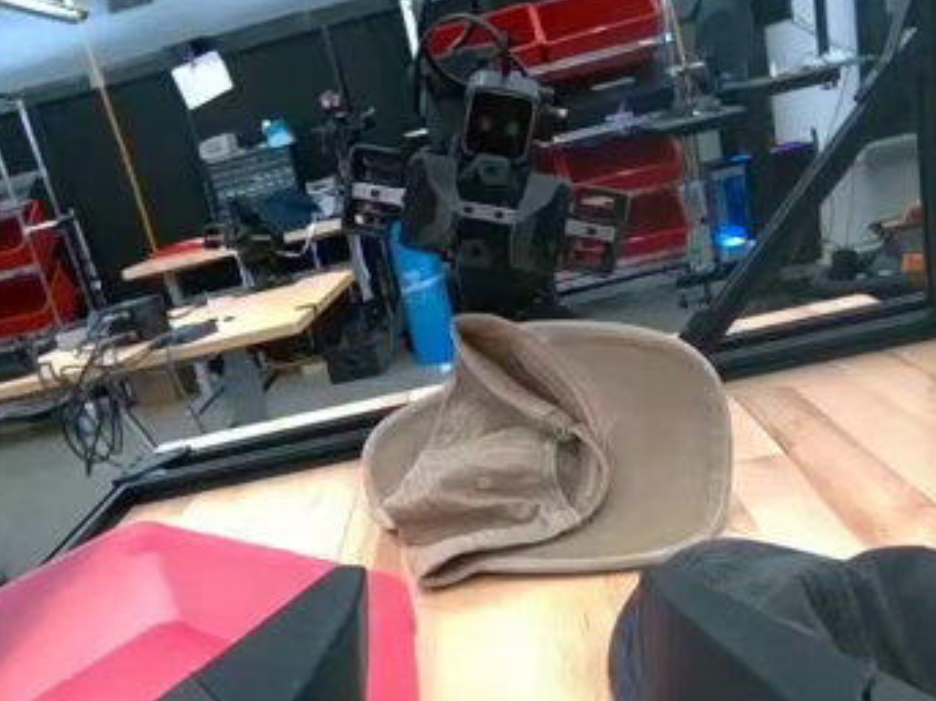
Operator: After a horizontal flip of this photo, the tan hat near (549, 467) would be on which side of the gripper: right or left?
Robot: left
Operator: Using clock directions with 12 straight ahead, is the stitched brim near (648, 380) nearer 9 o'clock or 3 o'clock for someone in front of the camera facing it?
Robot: 9 o'clock
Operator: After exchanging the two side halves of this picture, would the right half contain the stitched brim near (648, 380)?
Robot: no
